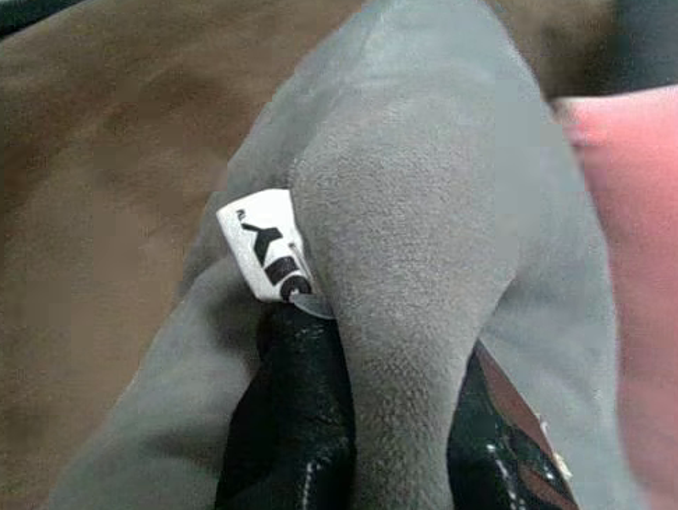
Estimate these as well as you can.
### Which is at less depth: the white label seen at (268,246) or the spot at pixel (113,287)?
The white label seen at (268,246)

### In this picture, how far from the camera is the spot at pixel (156,443) (inches)?
About 3.3 inches

### Which is further into the scene, the spot at pixel (350,358) or the spot at pixel (112,245)?
The spot at pixel (112,245)

### Depth to the spot at pixel (98,343), please. I need it in inches.
About 9.8 inches

### Which is closest to the camera between the spot at pixel (568,268) and the spot at pixel (17,446)?
The spot at pixel (568,268)

